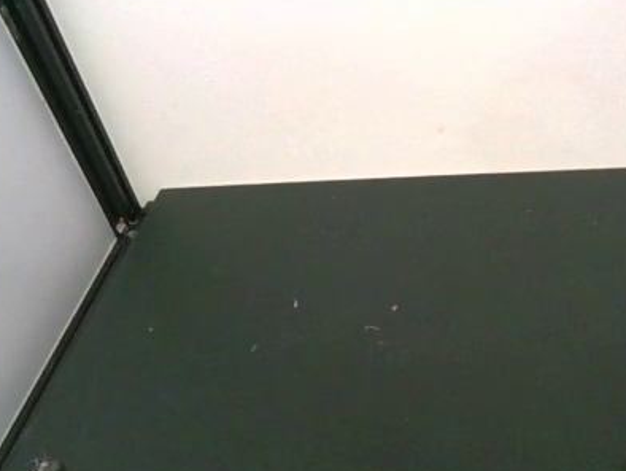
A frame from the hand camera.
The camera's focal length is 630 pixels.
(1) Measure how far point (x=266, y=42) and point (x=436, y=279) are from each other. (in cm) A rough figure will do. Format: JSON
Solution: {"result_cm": 26}
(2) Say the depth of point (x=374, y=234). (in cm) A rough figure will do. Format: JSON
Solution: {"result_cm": 59}
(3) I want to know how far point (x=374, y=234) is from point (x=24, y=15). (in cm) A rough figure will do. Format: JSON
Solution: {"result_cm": 37}
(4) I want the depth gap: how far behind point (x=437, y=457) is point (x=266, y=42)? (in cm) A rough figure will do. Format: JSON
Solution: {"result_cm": 19}
